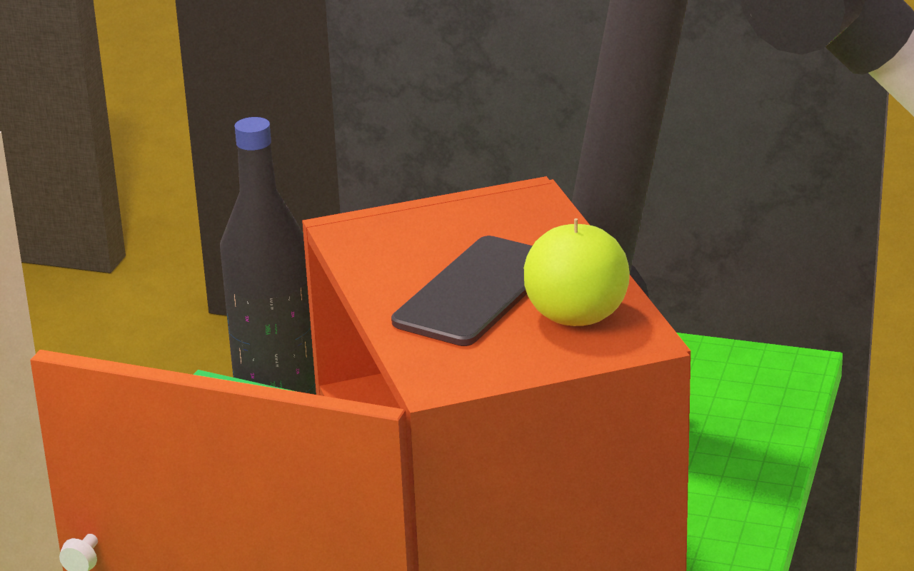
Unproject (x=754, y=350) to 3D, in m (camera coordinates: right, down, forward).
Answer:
(0.285, 0.063, 2.106)

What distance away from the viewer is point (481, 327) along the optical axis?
1.56 metres

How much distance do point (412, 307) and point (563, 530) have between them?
19.3 cm

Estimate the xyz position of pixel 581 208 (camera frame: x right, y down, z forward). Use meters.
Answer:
(0.106, -0.066, 1.864)

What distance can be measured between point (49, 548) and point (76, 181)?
4.394 feet

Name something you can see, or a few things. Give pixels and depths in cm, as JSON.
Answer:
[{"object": "bottle", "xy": [265, 274], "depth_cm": 191.4}]

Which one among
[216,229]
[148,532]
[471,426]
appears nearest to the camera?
[471,426]

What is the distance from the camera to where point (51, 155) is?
3723mm

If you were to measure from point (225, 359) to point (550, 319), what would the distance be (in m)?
2.04

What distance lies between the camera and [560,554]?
157.7 cm

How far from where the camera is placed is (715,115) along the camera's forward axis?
7.187ft

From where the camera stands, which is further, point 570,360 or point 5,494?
point 5,494

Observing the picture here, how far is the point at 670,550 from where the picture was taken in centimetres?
160.8

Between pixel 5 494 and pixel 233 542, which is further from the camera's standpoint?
pixel 5 494

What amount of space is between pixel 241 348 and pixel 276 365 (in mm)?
35

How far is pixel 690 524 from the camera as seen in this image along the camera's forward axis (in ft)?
6.13

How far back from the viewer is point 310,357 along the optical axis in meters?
1.99

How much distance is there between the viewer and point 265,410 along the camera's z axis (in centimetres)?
150.7
